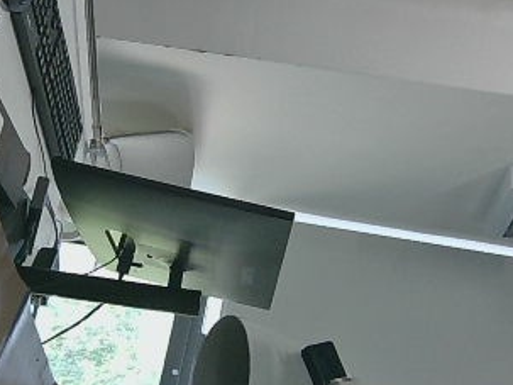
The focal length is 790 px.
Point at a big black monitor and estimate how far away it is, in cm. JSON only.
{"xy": [185, 239], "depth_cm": 112.4}
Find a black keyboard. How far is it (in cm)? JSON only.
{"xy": [31, 2], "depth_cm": 117.0}
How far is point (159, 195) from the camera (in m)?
0.997
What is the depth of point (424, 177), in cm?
261.5
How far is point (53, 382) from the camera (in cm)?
131.7
